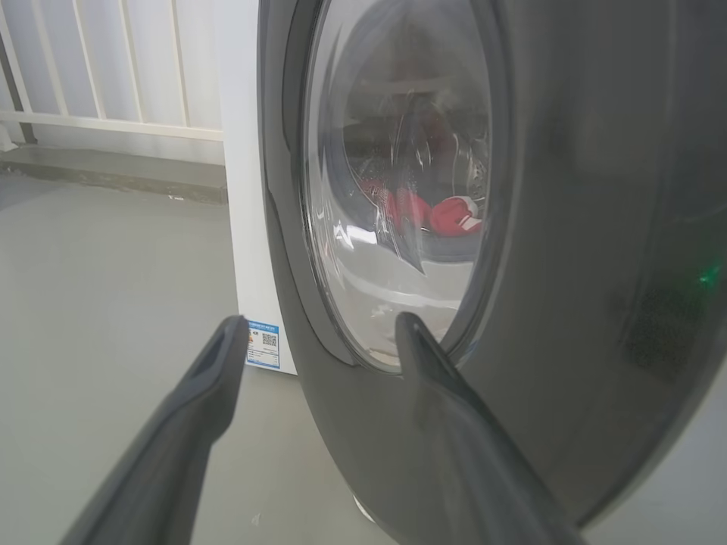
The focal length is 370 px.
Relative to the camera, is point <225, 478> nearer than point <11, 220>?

yes

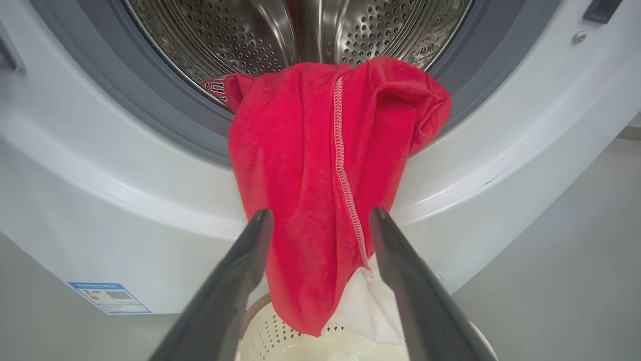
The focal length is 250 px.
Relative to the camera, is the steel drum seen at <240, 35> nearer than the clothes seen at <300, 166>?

no

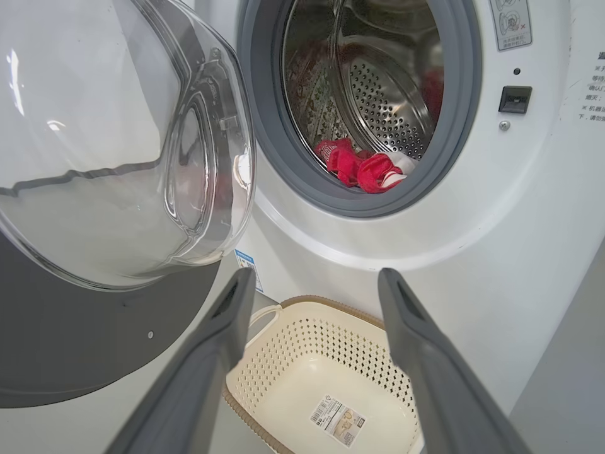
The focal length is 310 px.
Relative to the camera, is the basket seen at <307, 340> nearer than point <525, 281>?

no

